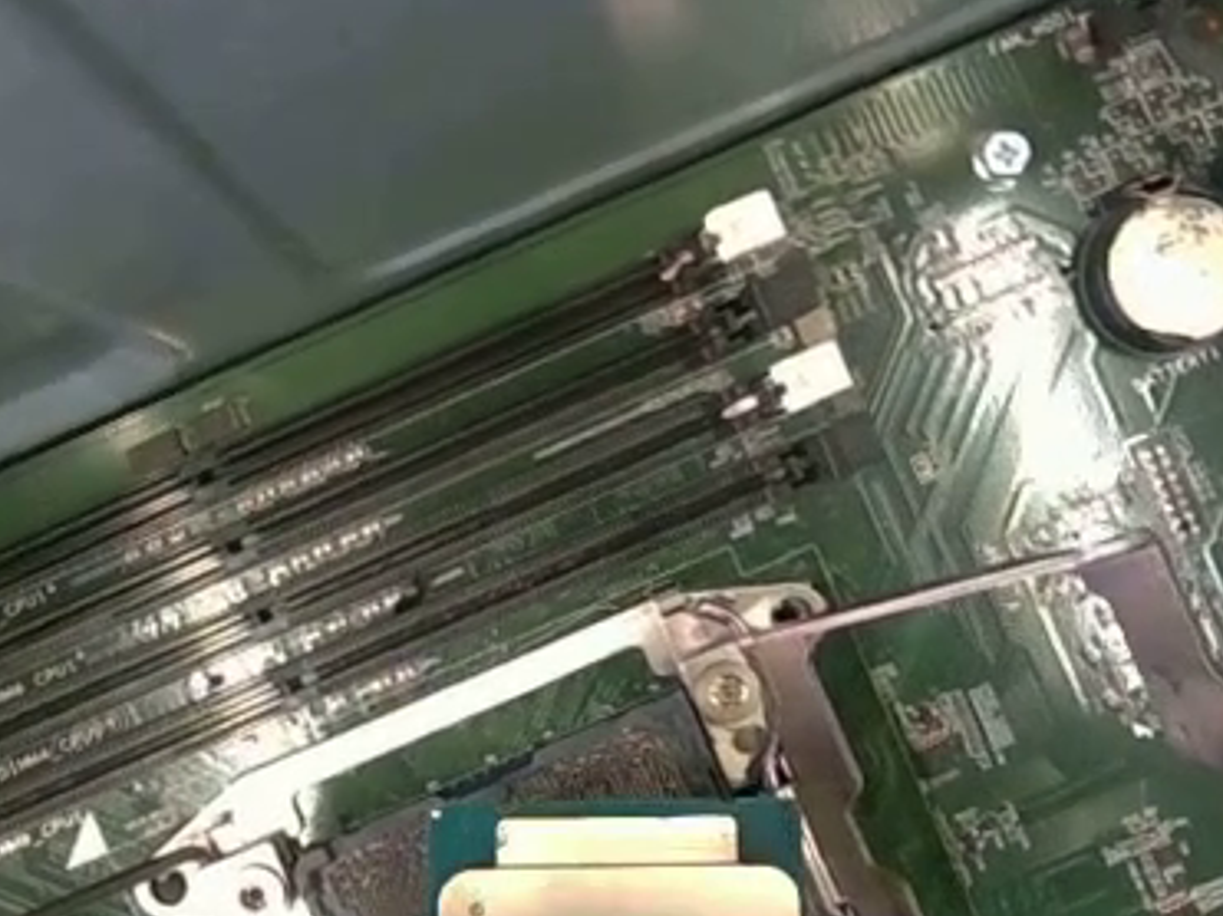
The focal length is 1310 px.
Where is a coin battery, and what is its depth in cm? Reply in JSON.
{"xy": [1168, 261], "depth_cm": 17.3}
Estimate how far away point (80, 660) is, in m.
0.18
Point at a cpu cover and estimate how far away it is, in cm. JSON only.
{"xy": [1046, 808], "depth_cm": 17.9}
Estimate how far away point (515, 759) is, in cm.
17.8
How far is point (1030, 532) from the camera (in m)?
0.18
